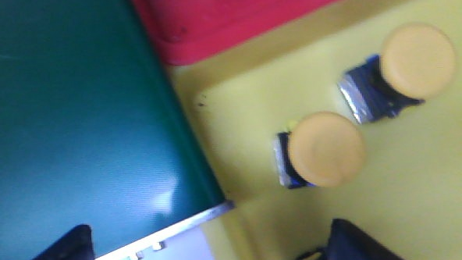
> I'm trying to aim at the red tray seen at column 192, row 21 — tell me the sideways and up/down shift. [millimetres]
17 millimetres to the left and 58 millimetres up
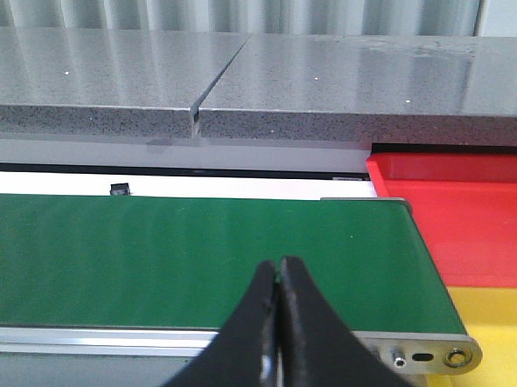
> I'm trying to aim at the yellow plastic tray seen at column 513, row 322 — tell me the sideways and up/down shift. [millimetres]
178 millimetres to the right and 153 millimetres down
